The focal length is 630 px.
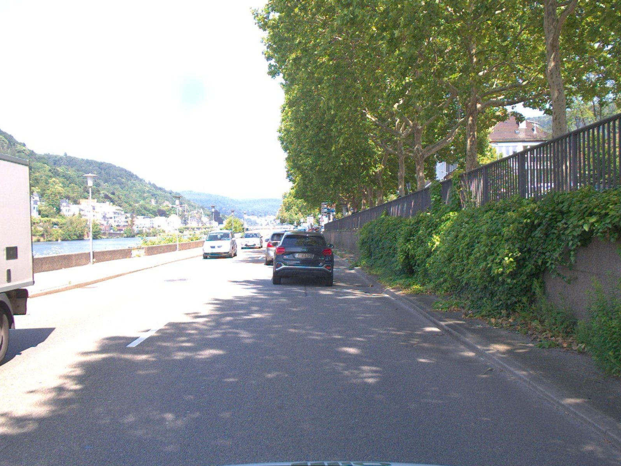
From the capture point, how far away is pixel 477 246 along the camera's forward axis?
424 inches

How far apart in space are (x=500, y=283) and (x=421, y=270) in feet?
19.3

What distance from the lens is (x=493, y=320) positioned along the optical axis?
9520 mm

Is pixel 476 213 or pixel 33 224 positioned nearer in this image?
pixel 33 224

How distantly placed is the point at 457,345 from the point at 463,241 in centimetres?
302

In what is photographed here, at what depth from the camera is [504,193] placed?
37.4ft

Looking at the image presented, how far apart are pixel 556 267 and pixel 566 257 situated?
0.58 meters

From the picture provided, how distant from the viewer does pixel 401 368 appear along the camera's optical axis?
711 cm

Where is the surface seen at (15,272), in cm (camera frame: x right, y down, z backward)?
(-362, 47, -767)

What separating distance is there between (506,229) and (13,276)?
6565 mm

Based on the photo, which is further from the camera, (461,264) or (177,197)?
(177,197)

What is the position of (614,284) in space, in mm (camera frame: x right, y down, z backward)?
(3475, 558, -7182)

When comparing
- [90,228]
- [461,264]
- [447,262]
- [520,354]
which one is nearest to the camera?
[520,354]

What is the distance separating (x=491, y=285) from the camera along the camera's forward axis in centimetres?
984

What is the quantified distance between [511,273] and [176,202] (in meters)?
43.0

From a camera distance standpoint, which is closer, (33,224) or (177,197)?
(33,224)

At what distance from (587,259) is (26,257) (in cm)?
710

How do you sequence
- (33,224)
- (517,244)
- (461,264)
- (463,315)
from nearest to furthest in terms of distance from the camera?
(33,224) < (517,244) < (463,315) < (461,264)

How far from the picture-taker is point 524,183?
1040cm

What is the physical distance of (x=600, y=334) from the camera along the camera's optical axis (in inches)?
252

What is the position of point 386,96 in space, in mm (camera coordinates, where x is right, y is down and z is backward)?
(2626, -4493, -21685)

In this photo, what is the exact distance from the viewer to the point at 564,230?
7.68 m

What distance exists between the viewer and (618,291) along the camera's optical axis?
6.91 meters
